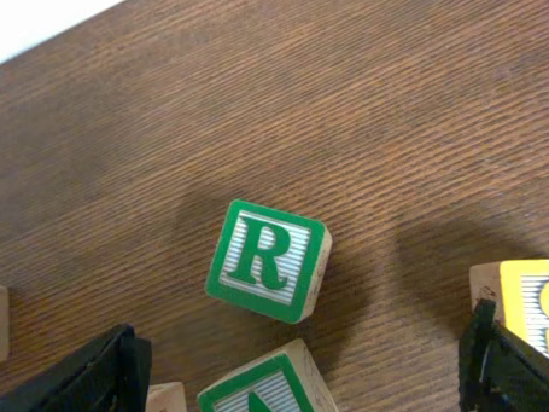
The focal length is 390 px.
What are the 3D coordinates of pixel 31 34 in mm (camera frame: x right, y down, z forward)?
(-114, -80, 185)

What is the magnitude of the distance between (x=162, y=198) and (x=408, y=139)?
0.099m

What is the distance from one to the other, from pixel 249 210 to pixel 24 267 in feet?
0.364

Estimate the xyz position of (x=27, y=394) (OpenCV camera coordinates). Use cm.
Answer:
(-4.0, 3.0, 6.3)

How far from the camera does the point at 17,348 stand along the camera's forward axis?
16.1 centimetres

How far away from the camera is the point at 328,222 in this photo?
14.5cm

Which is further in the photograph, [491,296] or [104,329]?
[104,329]

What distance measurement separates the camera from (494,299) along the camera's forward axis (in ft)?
0.352

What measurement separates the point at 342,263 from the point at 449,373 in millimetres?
50

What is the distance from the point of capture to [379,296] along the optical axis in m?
0.136

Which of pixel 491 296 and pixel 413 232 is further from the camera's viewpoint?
pixel 413 232

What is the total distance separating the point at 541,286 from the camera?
3.92 inches

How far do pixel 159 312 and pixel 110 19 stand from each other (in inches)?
5.36

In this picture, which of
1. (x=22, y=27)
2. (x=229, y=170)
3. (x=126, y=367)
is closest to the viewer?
(x=126, y=367)

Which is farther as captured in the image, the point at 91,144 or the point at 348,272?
the point at 91,144

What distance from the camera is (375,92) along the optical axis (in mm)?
150

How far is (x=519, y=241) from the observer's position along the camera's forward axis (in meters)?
0.129

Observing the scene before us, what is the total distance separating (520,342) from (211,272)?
0.084 metres

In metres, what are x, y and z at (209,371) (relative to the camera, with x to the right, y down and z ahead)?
(-0.024, 0.061, 0.144)

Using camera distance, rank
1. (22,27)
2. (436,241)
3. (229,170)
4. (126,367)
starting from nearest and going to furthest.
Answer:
(126,367) < (436,241) < (229,170) < (22,27)

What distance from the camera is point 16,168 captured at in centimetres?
17.9

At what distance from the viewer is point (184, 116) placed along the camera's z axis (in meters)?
0.166
